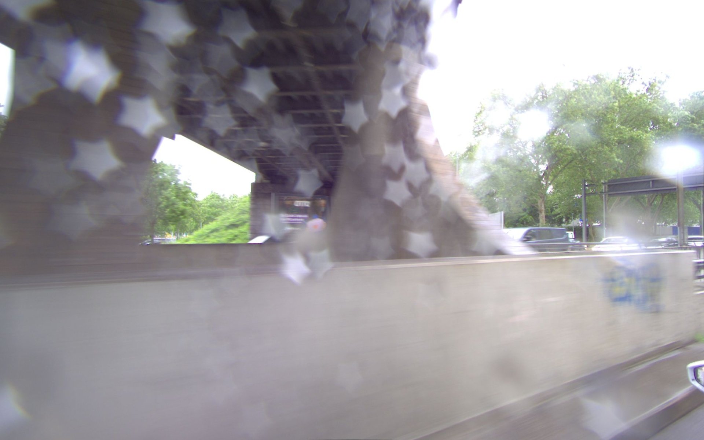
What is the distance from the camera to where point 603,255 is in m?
19.2

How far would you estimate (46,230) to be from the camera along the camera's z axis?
253 centimetres

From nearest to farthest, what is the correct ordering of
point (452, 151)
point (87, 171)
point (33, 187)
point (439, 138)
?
point (33, 187) < point (87, 171) < point (439, 138) < point (452, 151)

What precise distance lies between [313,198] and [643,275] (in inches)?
815

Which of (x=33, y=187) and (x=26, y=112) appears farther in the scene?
(x=26, y=112)

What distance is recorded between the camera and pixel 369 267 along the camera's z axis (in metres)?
6.98

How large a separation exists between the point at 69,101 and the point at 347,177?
498cm

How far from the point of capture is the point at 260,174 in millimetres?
23426

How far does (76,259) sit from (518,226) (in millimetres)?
62120

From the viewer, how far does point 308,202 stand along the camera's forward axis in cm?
2418

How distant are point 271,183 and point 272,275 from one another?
14.3m

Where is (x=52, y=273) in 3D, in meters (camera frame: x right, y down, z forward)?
(-1.84, 0.30, 2.20)

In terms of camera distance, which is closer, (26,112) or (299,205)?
(26,112)

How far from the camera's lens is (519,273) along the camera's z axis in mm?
2695

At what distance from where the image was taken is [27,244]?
2378mm

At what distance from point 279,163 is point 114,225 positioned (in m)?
20.0

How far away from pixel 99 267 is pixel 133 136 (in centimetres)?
169

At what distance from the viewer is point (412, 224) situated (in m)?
5.93

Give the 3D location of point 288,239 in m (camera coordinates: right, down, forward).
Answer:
(-1.84, 0.45, 9.92)

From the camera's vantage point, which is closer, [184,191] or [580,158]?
[184,191]

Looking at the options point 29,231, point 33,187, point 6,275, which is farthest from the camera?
point 33,187

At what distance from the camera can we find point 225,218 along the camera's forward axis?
28.3m

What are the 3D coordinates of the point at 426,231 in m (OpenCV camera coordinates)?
(1.14, 0.13, 5.69)
